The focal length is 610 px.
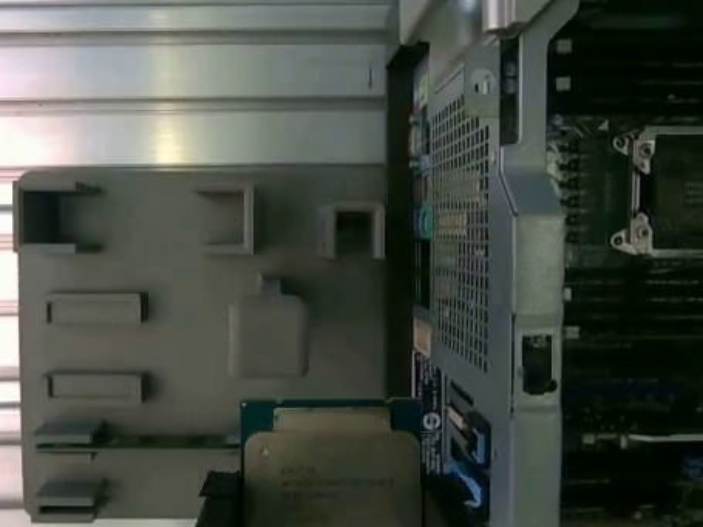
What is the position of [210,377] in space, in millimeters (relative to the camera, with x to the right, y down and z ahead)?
(-84, 68, 357)

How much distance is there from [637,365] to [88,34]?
0.377 meters

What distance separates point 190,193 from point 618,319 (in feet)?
0.853

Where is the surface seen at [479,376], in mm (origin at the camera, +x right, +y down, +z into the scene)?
(49, 44, 242)

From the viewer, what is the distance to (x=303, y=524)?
0.472 feet

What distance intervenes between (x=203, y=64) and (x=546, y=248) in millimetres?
239

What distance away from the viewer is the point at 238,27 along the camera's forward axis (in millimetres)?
354

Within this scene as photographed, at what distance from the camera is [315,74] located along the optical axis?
0.360 meters

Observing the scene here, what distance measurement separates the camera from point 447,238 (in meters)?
0.289

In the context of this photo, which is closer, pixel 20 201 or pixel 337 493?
pixel 337 493

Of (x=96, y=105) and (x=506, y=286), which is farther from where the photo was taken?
(x=96, y=105)

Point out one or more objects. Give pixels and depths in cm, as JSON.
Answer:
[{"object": "cpu", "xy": [331, 501], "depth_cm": 14.4}]

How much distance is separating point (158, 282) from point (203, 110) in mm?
105

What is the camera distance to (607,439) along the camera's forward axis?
31.2 centimetres

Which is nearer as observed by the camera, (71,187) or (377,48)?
(71,187)

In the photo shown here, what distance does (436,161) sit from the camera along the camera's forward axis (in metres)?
0.305

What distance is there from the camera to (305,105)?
361 mm

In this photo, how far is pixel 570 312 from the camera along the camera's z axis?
14.23 inches
